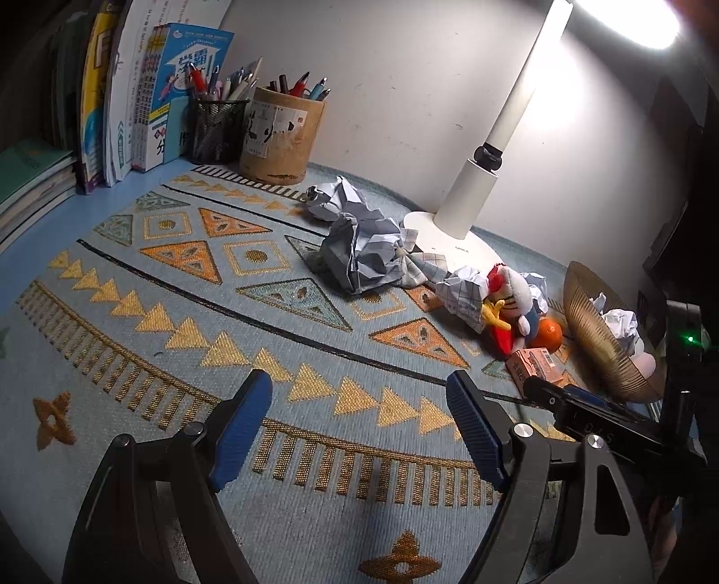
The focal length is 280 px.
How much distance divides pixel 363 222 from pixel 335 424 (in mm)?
161

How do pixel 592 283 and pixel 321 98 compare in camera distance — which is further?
pixel 592 283

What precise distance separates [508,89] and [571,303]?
30.8 cm

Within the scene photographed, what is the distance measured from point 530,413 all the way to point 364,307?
0.17 m

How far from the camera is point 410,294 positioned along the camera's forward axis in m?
0.25

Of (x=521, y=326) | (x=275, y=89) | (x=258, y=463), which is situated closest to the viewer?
(x=258, y=463)

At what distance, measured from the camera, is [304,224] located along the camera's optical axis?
0.28m

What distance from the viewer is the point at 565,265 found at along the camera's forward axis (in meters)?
0.41

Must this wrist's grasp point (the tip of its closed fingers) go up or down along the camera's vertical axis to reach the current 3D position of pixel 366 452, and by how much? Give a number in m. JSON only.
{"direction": "down", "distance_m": 0.048}

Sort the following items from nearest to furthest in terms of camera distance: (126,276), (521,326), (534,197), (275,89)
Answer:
(126,276)
(521,326)
(275,89)
(534,197)

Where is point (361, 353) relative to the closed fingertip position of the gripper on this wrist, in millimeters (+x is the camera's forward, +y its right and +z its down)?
(52, 3, 1)

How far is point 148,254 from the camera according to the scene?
17.6 cm

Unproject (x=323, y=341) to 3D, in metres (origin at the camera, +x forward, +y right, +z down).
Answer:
(0.179, -0.021, 0.027)

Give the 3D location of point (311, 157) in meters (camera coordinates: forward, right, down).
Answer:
(0.379, -0.068, -0.219)

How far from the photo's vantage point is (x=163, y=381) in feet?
0.39

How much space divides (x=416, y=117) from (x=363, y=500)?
1.378ft

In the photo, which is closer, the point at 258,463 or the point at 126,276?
the point at 258,463

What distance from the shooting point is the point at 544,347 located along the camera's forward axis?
229mm

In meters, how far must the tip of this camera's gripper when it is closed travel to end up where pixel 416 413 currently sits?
0.06

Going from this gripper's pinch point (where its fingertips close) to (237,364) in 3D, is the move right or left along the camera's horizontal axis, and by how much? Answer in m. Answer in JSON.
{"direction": "left", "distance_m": 0.068}

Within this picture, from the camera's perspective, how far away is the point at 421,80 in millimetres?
282

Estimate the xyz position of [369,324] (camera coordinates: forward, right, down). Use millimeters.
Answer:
(204, 9, 18)

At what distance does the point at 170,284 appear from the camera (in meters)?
0.17

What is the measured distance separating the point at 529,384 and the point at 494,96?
1.212 ft

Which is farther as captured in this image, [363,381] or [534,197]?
[534,197]

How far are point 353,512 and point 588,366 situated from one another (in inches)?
14.35

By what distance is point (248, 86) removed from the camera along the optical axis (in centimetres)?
27.9
